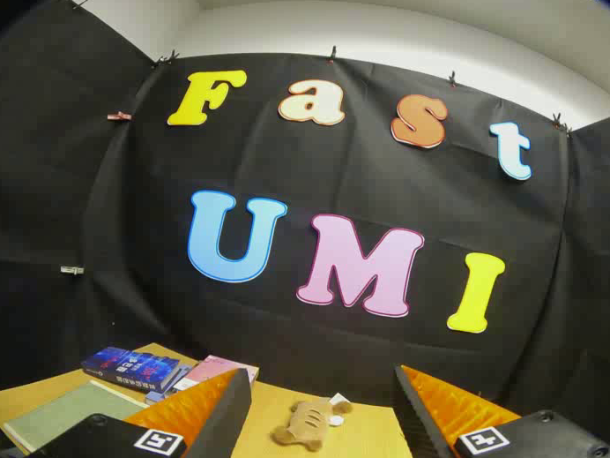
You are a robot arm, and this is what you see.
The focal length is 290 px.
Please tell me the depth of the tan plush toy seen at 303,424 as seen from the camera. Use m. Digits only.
0.524
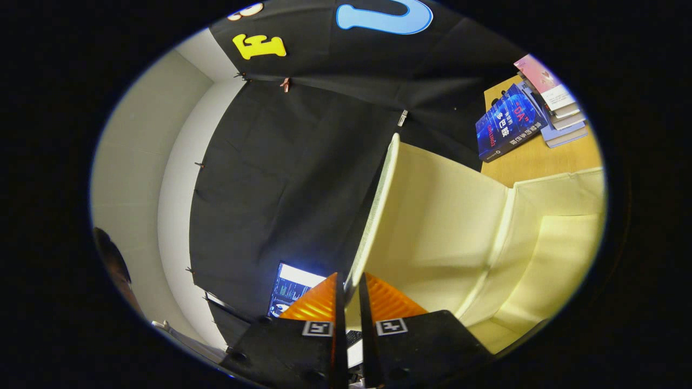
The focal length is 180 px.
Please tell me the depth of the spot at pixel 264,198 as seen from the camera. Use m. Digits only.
0.873
